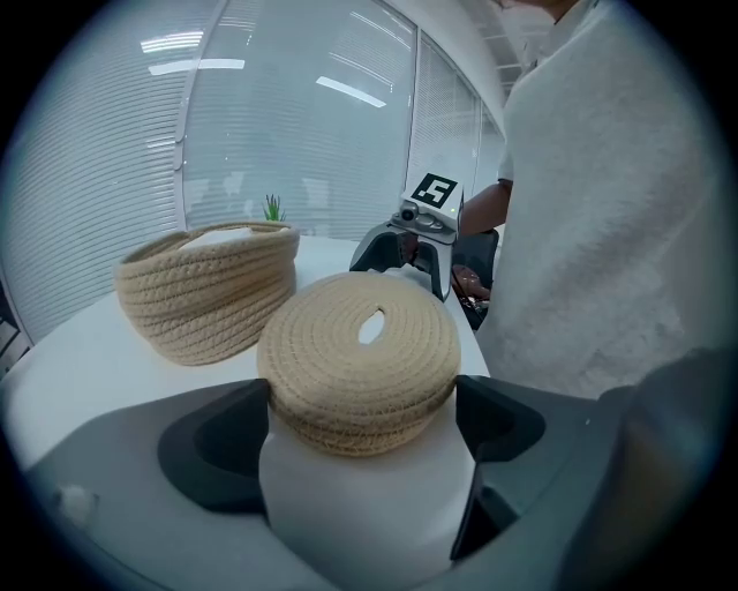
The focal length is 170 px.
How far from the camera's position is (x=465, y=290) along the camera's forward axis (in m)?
1.075

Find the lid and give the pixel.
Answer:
[360,358]

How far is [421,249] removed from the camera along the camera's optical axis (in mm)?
257

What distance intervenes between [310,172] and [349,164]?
0.200m

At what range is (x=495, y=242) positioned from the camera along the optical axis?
1.187 meters

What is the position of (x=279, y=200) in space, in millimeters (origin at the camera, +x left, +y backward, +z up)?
(353, -593, 376)

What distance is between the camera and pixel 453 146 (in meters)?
1.067

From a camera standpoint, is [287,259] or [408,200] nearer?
[287,259]

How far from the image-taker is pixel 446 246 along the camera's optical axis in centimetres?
22.7

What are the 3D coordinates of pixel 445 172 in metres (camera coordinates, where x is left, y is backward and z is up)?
(-0.600, -1.134, 0.964)

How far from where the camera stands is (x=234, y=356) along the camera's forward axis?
113 mm

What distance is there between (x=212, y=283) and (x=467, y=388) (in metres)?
0.173

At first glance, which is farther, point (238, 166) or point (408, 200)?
point (238, 166)

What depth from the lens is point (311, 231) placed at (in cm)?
73.5

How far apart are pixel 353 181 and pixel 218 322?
33.90 inches

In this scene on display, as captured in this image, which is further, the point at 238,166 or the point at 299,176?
the point at 299,176

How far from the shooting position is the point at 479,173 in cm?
147.6

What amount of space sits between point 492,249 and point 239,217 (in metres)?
1.618
